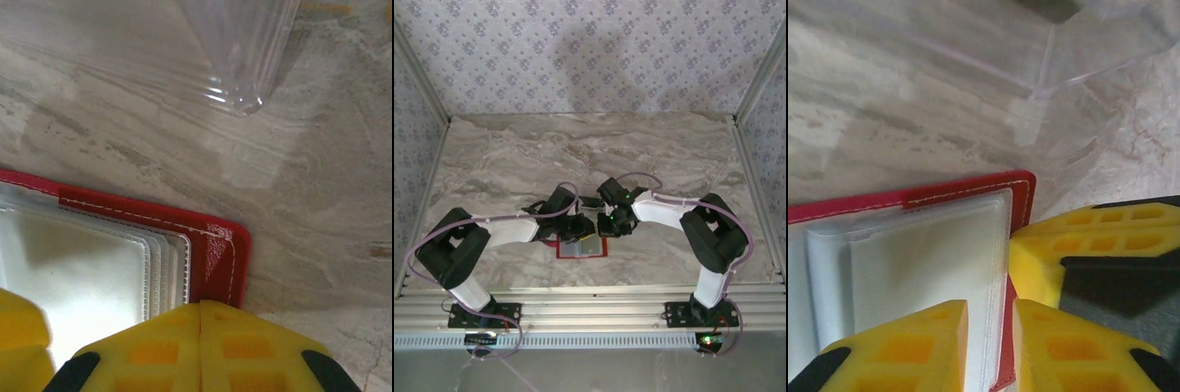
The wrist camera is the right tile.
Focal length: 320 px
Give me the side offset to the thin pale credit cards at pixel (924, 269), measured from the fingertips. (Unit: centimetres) Left 2.0 cm
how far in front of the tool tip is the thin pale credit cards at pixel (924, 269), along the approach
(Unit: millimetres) 12 mm
